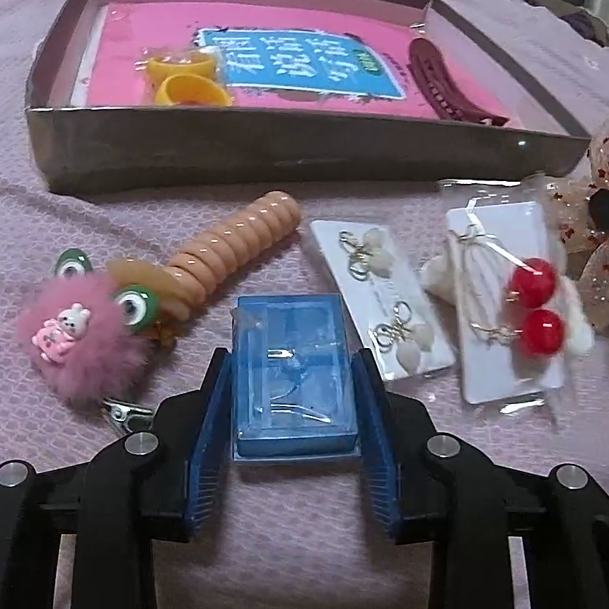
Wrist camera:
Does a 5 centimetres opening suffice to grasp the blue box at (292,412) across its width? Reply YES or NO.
YES
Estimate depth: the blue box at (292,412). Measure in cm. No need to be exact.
9 centimetres
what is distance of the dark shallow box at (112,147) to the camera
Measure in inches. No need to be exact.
6 inches
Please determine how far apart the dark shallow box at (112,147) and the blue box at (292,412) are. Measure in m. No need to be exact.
0.11 metres
